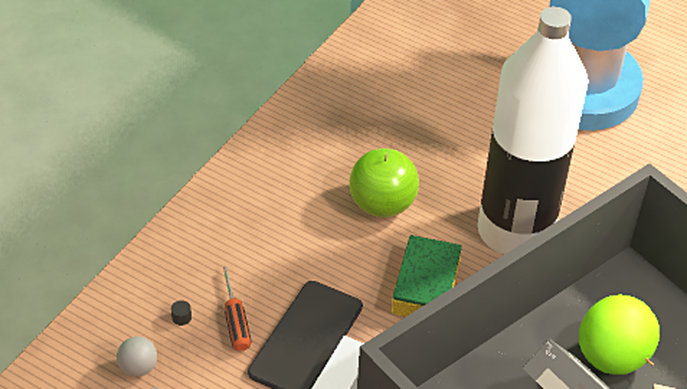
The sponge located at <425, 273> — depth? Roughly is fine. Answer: 5 feet.
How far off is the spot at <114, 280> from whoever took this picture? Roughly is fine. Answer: 5 feet.
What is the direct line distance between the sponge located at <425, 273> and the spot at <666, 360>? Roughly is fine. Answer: 1 foot.
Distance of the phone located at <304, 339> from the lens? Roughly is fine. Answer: 5 feet.
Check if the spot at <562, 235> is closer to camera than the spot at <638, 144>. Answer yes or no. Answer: Yes.
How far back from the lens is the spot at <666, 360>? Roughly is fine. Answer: 5 feet.
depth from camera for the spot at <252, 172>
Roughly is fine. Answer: 5 feet.
